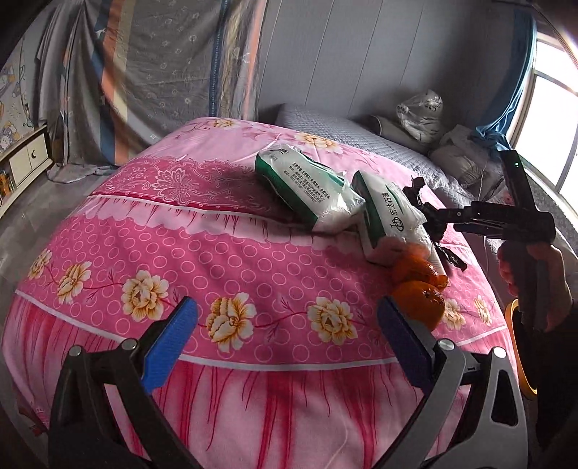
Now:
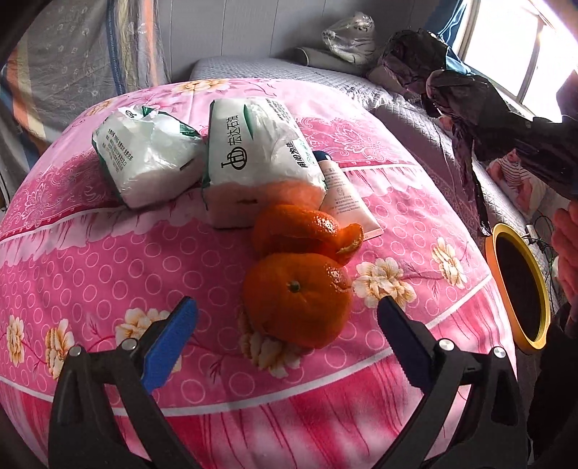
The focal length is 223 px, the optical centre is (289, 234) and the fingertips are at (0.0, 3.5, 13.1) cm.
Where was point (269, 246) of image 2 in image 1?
[409, 276]
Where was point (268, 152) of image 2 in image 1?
[413, 226]
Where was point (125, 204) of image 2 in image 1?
[309, 225]
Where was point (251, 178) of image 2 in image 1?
[405, 237]
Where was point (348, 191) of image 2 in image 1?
[436, 257]
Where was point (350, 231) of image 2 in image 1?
[441, 278]
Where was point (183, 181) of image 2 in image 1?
[346, 224]
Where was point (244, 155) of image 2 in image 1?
[401, 223]
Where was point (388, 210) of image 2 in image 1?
[452, 273]
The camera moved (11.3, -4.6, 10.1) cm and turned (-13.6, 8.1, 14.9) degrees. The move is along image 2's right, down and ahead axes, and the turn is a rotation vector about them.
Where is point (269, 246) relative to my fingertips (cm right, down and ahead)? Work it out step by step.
Same point in image 1: (409, 276)
Lens distortion: too large to triangulate
Estimated depth ≈ 13.6 cm
Right of the camera = (x − centre x) × depth ÷ focal length = (269 − 289) × 13.6 ÷ 223 = -1.2 cm
Down from the camera = (y − centre y) × depth ÷ focal length = (246 − 234) × 13.6 ÷ 223 = 0.7 cm
Offset = (right, down, depth) − fingertips = (-1.2, 0.7, 13.6) − (0.0, 3.5, 13.1) = (-1.2, -2.8, 0.5) cm
Between the fingers? no
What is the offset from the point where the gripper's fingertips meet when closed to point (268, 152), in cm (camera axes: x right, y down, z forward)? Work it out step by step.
Same point in image 1: (413, 226)
Lens distortion: too large to triangulate
Estimated depth ≈ 14.0 cm
Right of the camera ≈ -1.4 cm
Down from the camera ≈ -5.4 cm
Offset = (right, down, depth) − fingertips = (-1.4, -5.4, 14.0) − (0.0, 3.5, 13.1) = (-1.4, -8.9, 0.9) cm
Between the fingers? no
